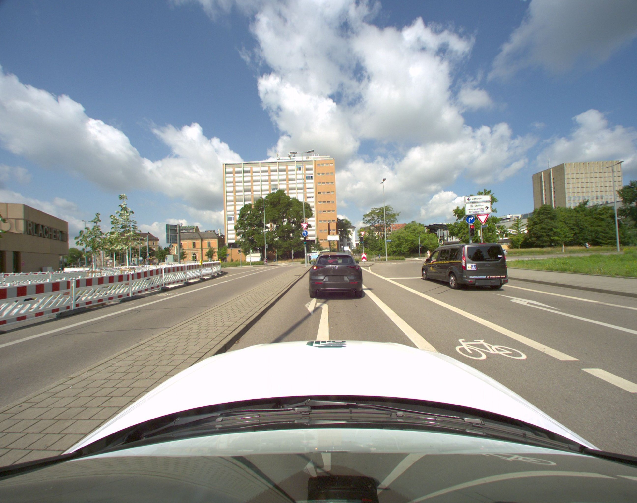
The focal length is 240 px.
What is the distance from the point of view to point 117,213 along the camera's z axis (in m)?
15.3

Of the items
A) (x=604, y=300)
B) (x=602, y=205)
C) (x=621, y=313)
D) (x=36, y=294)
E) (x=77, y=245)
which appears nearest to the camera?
(x=621, y=313)

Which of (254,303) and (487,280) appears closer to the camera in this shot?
(254,303)

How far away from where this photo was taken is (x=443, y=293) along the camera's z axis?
27.8 feet

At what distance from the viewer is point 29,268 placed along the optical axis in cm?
2399

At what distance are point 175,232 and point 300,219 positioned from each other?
121 feet

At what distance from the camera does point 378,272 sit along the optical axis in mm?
17662

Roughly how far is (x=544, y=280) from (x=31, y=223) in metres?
42.2

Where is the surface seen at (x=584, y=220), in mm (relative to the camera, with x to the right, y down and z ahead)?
(64858, -7296, 59153)

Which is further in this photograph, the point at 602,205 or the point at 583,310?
the point at 602,205

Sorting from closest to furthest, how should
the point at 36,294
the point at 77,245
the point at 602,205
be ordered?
the point at 36,294 < the point at 77,245 < the point at 602,205

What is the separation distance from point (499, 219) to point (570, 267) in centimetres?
4941

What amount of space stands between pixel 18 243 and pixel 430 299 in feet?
115

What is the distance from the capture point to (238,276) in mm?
18110

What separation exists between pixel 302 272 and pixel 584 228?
8233 centimetres

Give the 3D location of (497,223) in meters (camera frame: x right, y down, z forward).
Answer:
(39.49, -6.03, 54.06)

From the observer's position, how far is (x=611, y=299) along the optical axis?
22.7 ft

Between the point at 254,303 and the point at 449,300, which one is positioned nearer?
the point at 254,303

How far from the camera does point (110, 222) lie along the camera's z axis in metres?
15.7

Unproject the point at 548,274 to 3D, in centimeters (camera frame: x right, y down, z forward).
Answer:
(1143, 121, 1207)

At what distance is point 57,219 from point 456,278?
149 feet

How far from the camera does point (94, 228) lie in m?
18.6

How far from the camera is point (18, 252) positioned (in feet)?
74.2
